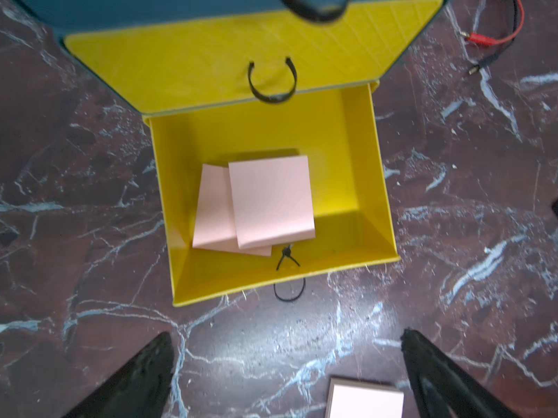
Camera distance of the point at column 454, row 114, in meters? 0.277 m
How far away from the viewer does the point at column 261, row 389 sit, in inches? 9.5 in
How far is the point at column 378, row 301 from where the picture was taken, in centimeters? 25.5 cm
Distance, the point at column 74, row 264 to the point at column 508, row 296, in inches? 18.7 in
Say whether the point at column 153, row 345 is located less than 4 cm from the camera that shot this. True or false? false
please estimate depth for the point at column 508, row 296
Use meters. 0.268 m
